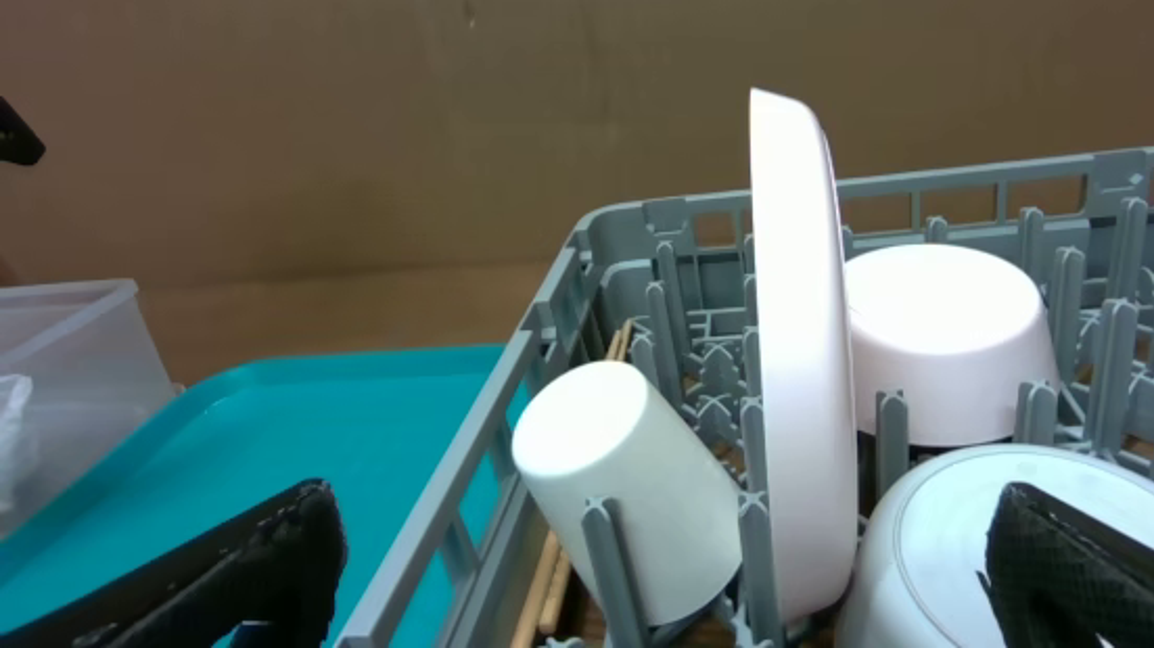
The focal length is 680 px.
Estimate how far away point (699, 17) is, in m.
0.547
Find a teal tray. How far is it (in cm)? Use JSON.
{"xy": [345, 419], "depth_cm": 46.3}
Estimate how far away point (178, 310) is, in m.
0.699
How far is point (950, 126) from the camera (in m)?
0.558
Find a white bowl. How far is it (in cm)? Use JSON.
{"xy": [916, 607], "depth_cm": 17.0}
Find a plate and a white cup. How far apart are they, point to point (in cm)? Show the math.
Plate: at (797, 216), depth ≈ 17.3 cm
White cup: at (601, 440), depth ≈ 23.6 cm
Offset in the image plane ≈ 9.2 cm
Depth offset = 23.6 − 17.3 = 6.3 cm
Total distance = √(offset in the image plane² + depth offset²) = √(9.2² + 6.3²) = 11.2 cm
